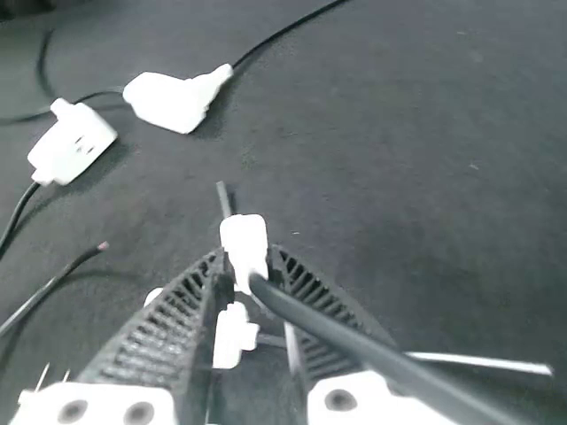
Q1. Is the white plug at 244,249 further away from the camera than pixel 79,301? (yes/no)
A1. no

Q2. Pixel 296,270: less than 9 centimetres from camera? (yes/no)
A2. no

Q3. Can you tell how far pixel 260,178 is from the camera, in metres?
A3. Roughly 0.251 metres from the viewpoint.

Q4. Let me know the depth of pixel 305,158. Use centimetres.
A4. I'd say 25.2 centimetres.

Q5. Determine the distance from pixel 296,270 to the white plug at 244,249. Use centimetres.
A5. 1.9 centimetres or so.

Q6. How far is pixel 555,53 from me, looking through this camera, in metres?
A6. It's about 0.256 metres away.

